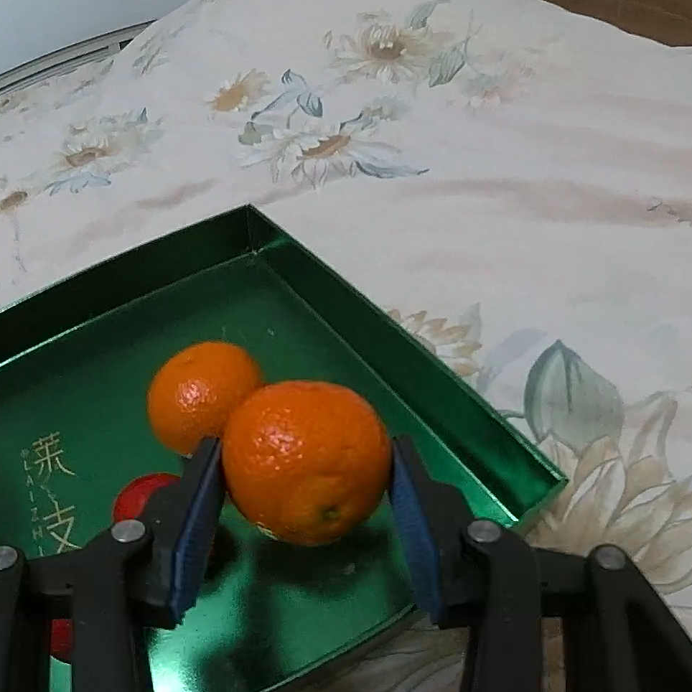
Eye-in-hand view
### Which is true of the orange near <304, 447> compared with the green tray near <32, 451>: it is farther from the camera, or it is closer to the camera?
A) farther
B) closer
B)

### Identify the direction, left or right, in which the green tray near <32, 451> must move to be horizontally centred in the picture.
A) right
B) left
A)

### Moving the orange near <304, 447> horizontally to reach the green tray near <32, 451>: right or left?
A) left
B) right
A)

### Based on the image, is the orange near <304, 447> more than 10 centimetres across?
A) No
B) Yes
A)

